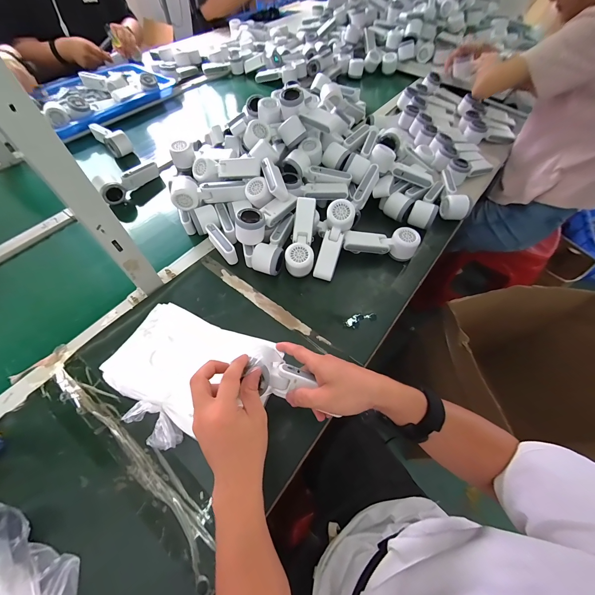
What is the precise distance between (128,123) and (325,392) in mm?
1136

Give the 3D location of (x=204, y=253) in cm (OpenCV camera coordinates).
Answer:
(-20.6, -9.8, 60.6)

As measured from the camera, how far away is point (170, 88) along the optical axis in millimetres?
996

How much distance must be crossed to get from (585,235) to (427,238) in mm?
1462

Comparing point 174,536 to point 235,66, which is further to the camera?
point 235,66

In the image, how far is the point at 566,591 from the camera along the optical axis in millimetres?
210

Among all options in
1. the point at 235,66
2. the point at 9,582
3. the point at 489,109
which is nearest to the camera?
the point at 9,582

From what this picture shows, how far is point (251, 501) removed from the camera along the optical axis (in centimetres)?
26.7

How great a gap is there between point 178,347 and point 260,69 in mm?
1208

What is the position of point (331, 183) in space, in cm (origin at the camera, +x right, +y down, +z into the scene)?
(8.0, -27.3, 65.0)

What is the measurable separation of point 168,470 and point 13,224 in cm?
102.8

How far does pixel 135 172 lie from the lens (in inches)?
27.50

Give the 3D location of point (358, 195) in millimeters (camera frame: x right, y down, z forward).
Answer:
(142, -235, 628)

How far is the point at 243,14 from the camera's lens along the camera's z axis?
58.53 inches

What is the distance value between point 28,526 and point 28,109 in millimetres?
509

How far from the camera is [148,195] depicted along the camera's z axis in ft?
2.500

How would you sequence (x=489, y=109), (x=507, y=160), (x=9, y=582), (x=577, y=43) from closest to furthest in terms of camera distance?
(x=9, y=582), (x=577, y=43), (x=507, y=160), (x=489, y=109)

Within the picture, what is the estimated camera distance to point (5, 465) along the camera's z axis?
1.284 ft

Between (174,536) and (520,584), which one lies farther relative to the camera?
(174,536)

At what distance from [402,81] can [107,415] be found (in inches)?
58.50

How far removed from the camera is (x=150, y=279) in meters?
0.509

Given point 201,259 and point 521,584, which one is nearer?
point 521,584

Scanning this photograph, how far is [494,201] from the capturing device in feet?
3.041
